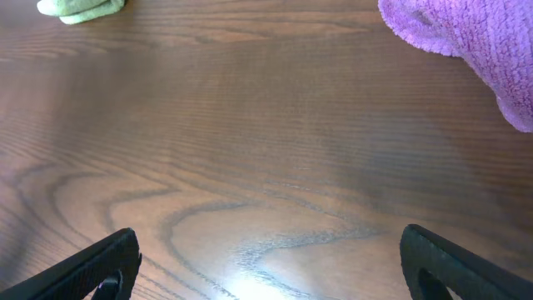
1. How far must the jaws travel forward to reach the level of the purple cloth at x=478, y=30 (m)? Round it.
0.10
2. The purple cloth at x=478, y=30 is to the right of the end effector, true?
Yes.
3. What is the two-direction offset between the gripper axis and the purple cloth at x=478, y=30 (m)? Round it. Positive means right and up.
0.12, 0.07
